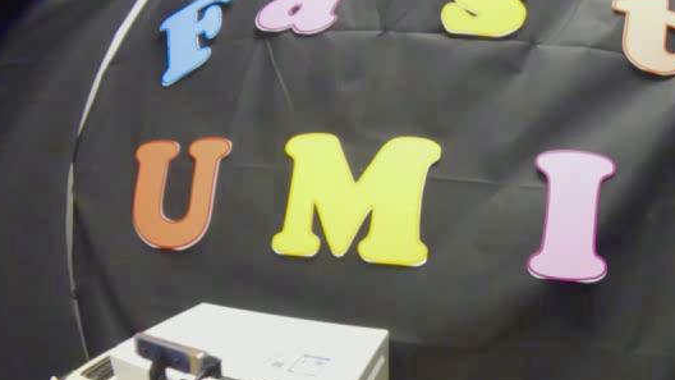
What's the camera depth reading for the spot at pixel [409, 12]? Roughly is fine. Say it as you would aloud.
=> ninety-six centimetres
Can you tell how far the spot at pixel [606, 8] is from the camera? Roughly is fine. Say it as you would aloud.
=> eighty-three centimetres
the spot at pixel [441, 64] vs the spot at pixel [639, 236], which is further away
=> the spot at pixel [441, 64]
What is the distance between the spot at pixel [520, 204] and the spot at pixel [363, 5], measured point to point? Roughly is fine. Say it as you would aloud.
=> sixty-nine centimetres
